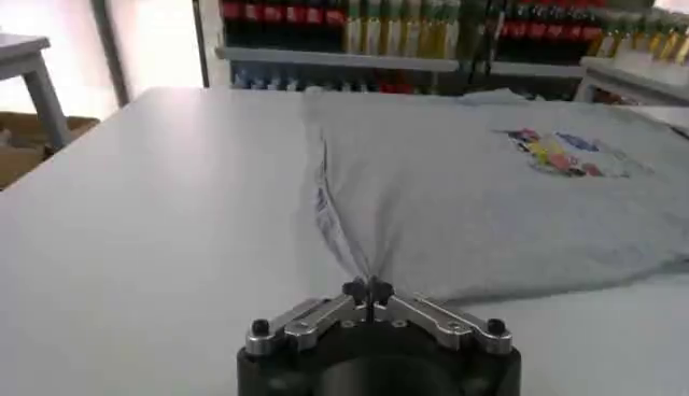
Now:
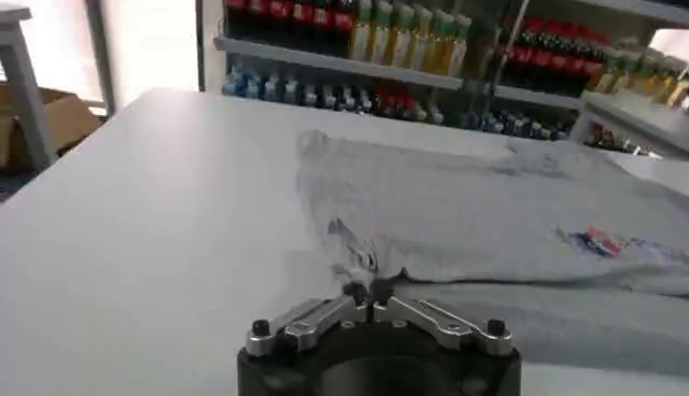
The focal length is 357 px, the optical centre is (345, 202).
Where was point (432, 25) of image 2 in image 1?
[422, 11]
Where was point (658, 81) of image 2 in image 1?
[663, 38]
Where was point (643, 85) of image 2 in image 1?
[647, 45]
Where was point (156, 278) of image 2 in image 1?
[150, 221]
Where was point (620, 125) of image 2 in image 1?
[626, 88]
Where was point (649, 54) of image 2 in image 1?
[652, 13]
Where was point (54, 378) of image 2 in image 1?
[68, 286]
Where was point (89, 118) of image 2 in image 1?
hidden
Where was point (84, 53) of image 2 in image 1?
[101, 79]
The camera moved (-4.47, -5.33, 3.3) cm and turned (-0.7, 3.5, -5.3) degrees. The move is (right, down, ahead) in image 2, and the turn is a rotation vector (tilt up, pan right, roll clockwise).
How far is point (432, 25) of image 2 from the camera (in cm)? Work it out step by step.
Same point in image 1: (422, 11)
Lens distortion: small
Corrected for the turn = (422, 11) rotated by (0.7, -3.5, 5.3) degrees = (417, 15)
Shift in x = 417 − 432 = -15 px
Pixels from centre = 417 − 345 = 72 px
Depth = (focal length × move right − pixels from centre × move ahead) / shift = (357 × (-4.47) − 72 × 3.3) / (-15) = (-1595.79 − 237.6) / (-15) = -1833.39 / (-15) = 122.2 cm
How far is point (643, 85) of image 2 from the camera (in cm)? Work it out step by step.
Same point in image 1: (647, 45)
Lens distortion: small
Corrected for the turn = (647, 45) rotated by (0.7, -3.5, 5.3) degrees = (625, 74)
Shift in x = 625 − 643 = -18 px
Pixels from centre = 625 − 345 = 280 px
Depth = (focal length × move right − pixels from centre × move ahead) / shift = (357 × (-4.47) − 280 × 3.3) / (-18) = (-1595.79 − 924) / (-18) = -2519.79 / (-18) = 140.0 cm
